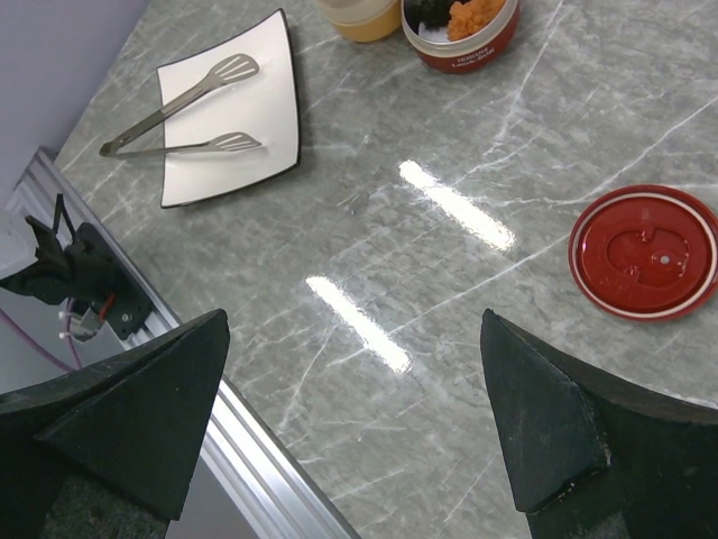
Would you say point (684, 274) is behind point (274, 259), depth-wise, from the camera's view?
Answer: no
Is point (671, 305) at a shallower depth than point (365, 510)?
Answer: yes
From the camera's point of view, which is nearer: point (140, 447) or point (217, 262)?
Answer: point (140, 447)
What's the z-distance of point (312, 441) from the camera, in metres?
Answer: 0.486 metres
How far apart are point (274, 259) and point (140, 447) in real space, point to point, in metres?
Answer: 0.449 metres
